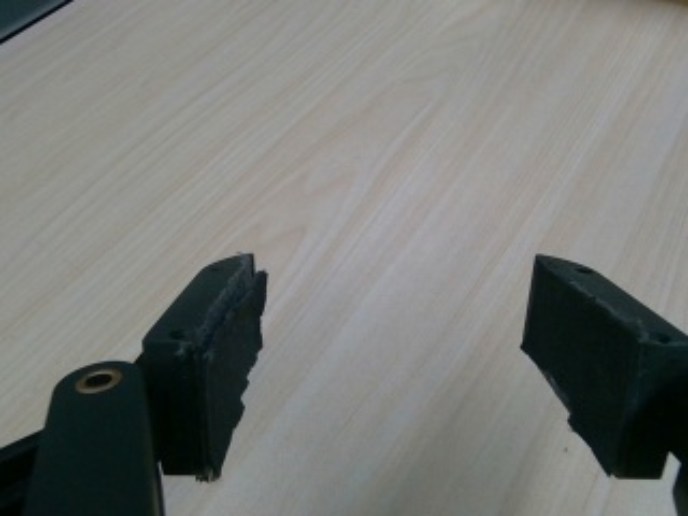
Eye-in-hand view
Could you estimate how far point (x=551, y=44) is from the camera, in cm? 28 centimeters
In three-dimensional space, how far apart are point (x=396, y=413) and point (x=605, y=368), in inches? 4 inches
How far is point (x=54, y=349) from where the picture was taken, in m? 0.21 meters
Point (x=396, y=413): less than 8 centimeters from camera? No
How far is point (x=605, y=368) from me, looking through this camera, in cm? 8 centimeters
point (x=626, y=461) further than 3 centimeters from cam Yes
